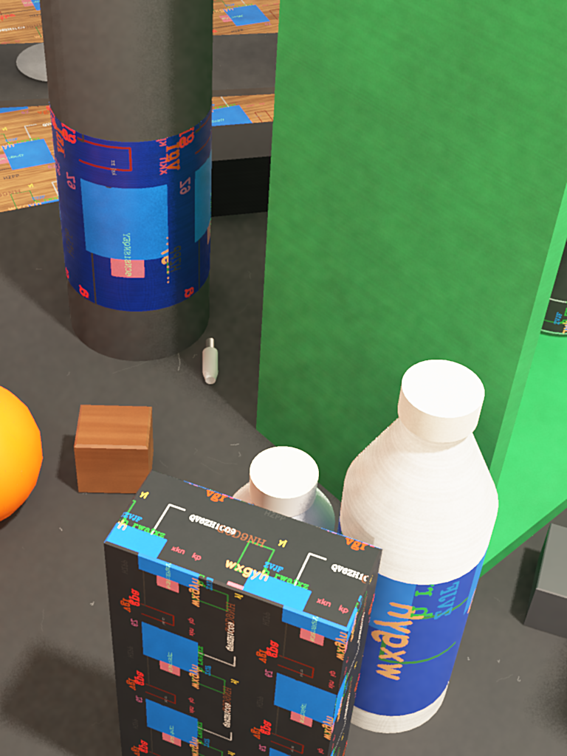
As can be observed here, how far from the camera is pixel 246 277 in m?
0.764

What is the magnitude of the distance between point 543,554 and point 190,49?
30.9 centimetres

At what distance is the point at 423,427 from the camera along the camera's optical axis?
41.3 centimetres

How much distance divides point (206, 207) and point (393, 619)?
0.945 feet

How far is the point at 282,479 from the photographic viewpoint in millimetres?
500

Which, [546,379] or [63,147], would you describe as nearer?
[63,147]

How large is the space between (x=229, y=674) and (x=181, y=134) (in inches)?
12.00

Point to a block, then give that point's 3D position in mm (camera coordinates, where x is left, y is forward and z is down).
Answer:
[113,448], at (89, 597, 37)

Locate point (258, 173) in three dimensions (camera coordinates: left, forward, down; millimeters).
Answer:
(17, 794, -142)

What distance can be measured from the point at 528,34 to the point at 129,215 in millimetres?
287

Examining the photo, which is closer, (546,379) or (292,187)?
(292,187)

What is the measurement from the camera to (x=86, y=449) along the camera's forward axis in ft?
1.960

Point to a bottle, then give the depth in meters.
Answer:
(423, 540), 0.434 meters

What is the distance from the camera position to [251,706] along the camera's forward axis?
0.419 m

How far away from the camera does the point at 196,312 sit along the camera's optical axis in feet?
2.292

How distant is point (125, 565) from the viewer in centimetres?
39.0

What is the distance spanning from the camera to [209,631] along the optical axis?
0.397 metres

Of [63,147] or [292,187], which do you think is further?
[63,147]

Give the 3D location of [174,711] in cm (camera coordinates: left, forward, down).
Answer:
(4.2, 44.3, 12.9)
